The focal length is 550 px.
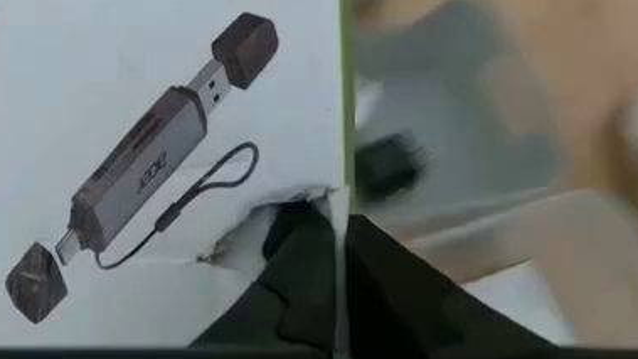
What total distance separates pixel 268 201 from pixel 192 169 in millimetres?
17

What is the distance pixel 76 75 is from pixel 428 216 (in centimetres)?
27.8

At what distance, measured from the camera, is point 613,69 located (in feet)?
1.403

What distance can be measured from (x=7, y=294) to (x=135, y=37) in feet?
0.199

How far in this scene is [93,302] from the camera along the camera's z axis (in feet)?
0.355

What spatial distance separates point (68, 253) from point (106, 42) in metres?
0.046

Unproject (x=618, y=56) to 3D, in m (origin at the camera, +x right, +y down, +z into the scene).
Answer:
(0.233, -0.096, 0.433)

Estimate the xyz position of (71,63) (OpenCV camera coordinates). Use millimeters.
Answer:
(-55, -26, 116)

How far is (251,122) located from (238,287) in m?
0.033

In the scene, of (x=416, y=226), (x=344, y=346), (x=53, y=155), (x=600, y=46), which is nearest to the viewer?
(x=344, y=346)

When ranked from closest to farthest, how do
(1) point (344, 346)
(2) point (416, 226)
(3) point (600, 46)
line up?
1. (1) point (344, 346)
2. (2) point (416, 226)
3. (3) point (600, 46)

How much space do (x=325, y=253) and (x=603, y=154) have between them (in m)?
0.370

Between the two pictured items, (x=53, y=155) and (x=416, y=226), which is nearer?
(x=53, y=155)

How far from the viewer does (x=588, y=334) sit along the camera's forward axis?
13.62 inches

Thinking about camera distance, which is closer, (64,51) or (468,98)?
(64,51)

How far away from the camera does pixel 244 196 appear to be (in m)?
0.108

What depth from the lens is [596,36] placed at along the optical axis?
17.27 inches

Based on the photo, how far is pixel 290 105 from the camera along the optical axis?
0.109m

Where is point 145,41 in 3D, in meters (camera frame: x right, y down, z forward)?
(-0.038, -0.030, 0.115)

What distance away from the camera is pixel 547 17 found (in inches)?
17.38

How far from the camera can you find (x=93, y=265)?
109 millimetres

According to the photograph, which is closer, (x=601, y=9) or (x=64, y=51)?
(x=64, y=51)

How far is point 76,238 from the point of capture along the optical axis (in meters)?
0.111
